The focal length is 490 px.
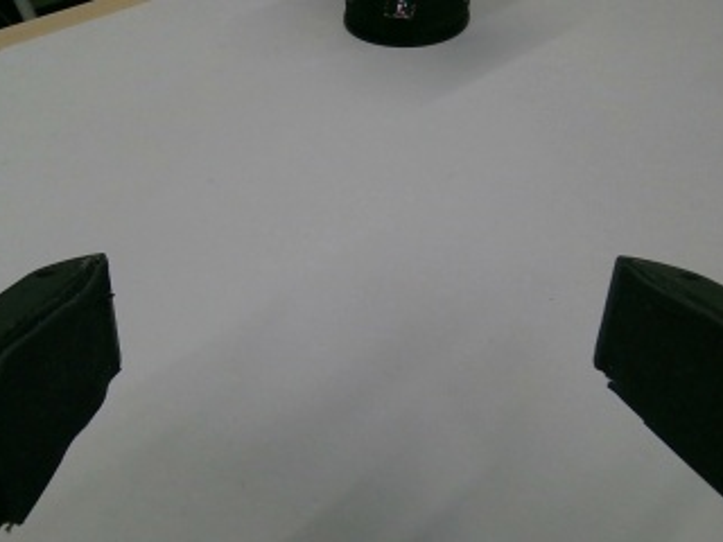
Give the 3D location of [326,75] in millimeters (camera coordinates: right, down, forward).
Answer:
(-21, -116, 290)

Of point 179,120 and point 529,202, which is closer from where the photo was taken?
point 529,202

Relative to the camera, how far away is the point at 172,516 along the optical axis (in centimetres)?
13.4

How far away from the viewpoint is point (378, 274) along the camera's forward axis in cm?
19.2

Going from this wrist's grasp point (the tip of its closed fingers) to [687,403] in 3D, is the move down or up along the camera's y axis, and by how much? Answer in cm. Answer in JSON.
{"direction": "down", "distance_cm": 1.8}

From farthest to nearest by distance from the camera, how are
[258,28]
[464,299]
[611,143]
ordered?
[258,28]
[611,143]
[464,299]

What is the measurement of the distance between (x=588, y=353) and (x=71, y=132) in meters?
0.27

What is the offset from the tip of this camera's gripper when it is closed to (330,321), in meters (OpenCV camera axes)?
(-0.012, 0.016, 0.065)

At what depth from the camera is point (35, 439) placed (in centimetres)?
6.5

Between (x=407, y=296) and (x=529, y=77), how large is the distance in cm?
17.4

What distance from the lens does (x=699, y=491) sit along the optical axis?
0.467ft

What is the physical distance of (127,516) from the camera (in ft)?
0.44

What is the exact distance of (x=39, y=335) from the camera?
0.07 m

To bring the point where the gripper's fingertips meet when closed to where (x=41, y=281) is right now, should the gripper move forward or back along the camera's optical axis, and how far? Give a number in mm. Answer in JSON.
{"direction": "back", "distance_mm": 35}

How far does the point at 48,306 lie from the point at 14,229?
0.576 feet

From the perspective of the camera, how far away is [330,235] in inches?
8.06

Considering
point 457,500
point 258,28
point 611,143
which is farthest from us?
point 258,28

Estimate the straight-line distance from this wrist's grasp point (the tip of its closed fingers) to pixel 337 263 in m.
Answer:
0.08

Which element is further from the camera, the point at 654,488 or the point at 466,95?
the point at 466,95

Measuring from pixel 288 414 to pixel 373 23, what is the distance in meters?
0.26

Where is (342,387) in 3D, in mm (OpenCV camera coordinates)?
(-7, 38, 161)

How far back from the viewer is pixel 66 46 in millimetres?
322

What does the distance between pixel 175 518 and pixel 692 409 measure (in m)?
0.13

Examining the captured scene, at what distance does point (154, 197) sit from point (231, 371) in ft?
0.34

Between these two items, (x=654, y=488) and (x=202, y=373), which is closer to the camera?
(x=654, y=488)

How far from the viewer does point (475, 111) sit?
263 millimetres

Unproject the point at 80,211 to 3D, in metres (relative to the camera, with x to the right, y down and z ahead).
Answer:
(-0.129, -0.027, 0.215)
